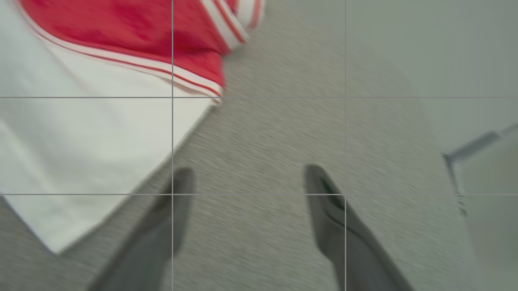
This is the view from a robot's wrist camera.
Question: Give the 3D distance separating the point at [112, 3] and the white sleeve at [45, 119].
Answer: About 4.1 inches.

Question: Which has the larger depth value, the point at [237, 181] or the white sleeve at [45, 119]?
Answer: The point at [237, 181].

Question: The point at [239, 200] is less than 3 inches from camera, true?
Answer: No.

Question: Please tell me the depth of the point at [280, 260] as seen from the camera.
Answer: About 6.6 inches.

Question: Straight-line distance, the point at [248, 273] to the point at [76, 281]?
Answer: About 3.4 inches.

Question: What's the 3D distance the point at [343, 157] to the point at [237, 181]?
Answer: About 4.2 inches.

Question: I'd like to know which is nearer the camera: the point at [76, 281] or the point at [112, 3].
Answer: The point at [76, 281].

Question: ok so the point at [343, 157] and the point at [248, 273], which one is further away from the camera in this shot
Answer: The point at [343, 157].

